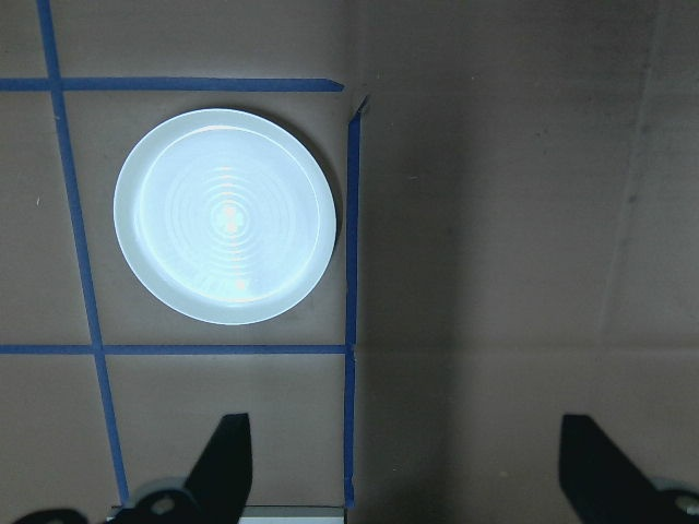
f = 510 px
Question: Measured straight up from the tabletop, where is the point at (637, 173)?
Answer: It's 0 mm up.

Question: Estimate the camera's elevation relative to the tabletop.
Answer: The camera is at 423 mm.

